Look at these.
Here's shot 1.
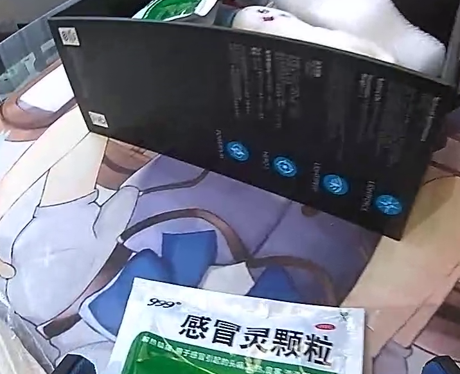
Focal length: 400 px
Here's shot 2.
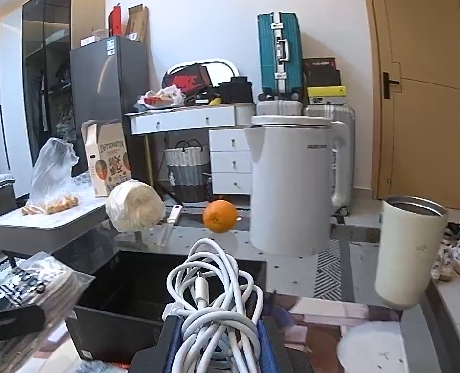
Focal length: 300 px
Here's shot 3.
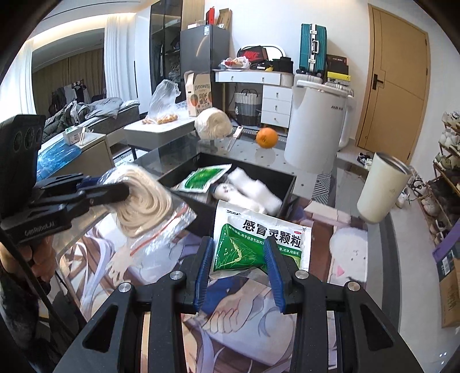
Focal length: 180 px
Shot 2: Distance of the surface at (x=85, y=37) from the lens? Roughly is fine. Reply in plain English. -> Roughly 236 centimetres.
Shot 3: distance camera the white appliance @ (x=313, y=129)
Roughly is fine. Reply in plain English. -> It's 36 centimetres away.
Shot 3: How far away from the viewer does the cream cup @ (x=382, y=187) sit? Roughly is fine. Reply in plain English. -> Approximately 23 centimetres.
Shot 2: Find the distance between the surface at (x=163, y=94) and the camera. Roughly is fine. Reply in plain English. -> Estimated at 223 centimetres.
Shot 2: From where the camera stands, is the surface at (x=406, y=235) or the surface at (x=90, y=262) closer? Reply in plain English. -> The surface at (x=406, y=235) is the nearer one.
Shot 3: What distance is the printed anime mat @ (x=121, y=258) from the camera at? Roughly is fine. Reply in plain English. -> Looks like 21 centimetres.
